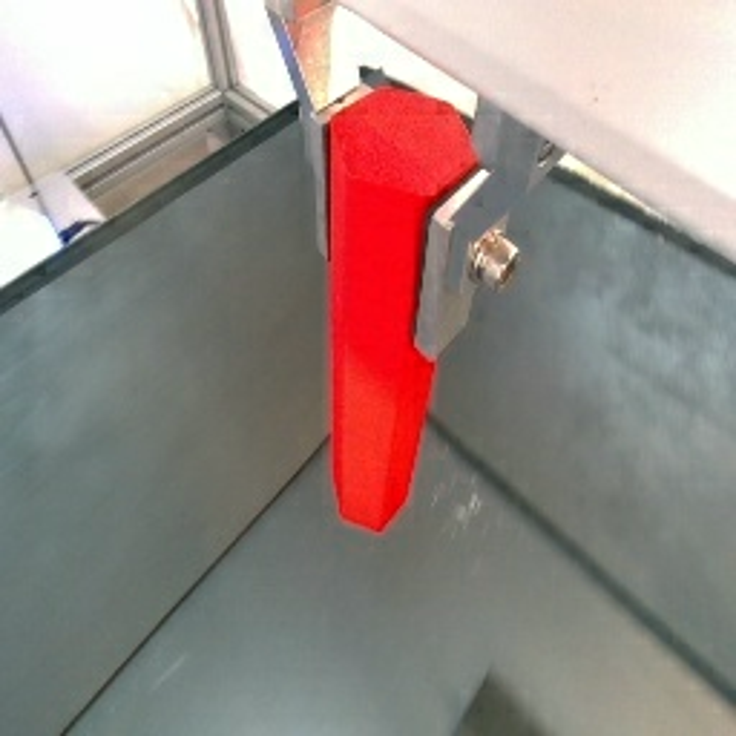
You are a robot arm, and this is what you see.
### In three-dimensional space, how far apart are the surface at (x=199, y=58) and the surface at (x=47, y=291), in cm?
67.4

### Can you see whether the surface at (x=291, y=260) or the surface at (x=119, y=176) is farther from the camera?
surface at (x=119, y=176)

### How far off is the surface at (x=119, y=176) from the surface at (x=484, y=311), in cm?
63.0

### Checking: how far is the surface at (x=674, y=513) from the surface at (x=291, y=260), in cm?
35.5

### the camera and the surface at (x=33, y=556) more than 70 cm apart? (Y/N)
N

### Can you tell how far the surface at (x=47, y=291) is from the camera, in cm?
32.1

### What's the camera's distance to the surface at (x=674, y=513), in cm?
34.6

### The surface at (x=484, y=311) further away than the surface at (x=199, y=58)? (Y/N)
N

